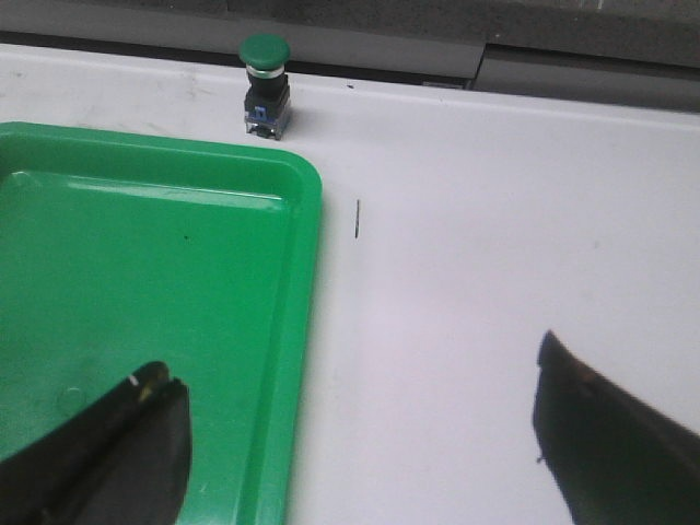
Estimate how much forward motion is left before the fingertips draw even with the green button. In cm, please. 33.3 centimetres
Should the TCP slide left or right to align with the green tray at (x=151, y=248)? left
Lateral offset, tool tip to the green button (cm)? 6.7 centimetres left
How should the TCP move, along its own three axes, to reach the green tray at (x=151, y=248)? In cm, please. 14.2 centimetres left, 6.2 centimetres down, 25.8 centimetres forward
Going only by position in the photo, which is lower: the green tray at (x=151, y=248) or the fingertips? the fingertips
